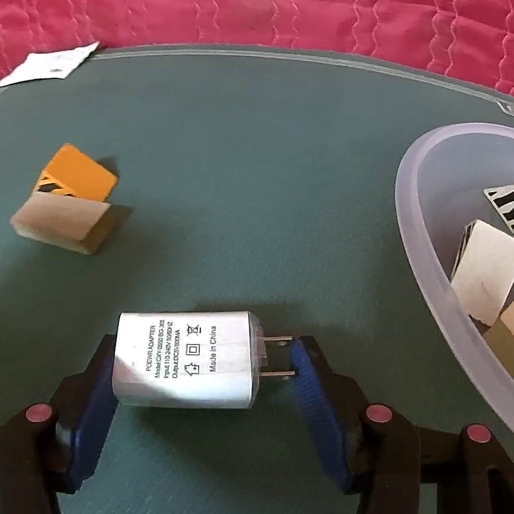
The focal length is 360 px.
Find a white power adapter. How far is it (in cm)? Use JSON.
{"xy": [187, 357], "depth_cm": 10.3}
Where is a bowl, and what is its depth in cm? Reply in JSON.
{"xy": [445, 172], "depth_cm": 16.9}
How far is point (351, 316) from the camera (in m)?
0.140
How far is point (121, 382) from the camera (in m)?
0.101
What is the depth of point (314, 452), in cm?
10.5
